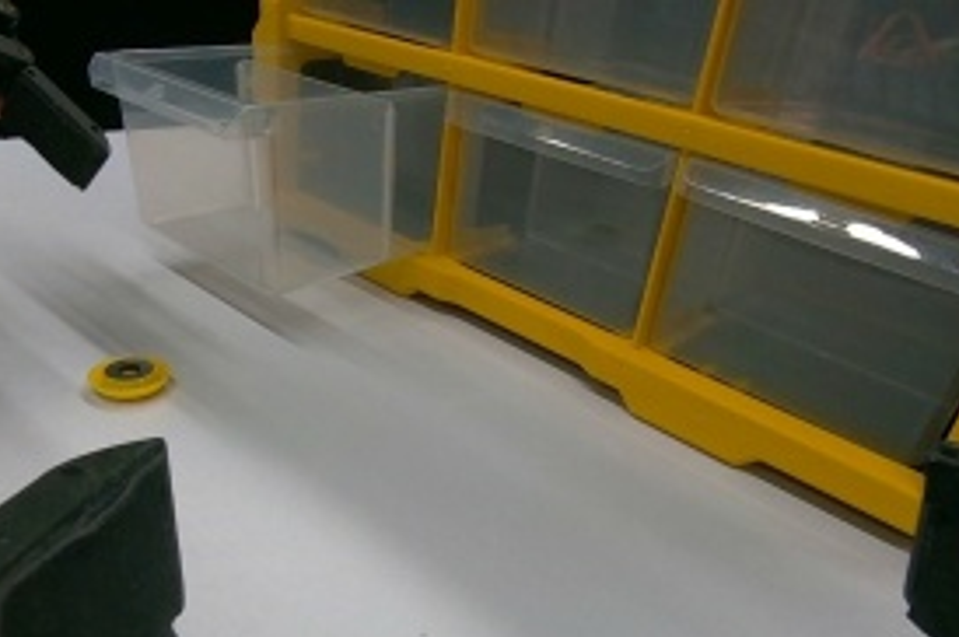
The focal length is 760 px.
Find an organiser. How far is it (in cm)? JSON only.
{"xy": [565, 183], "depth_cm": 32.8}
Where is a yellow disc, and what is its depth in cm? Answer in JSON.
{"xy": [127, 376], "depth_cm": 29.6}
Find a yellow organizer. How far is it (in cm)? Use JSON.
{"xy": [750, 148], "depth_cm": 26.4}
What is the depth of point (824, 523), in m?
0.28
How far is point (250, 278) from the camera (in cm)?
34.0
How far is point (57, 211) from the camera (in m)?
0.46
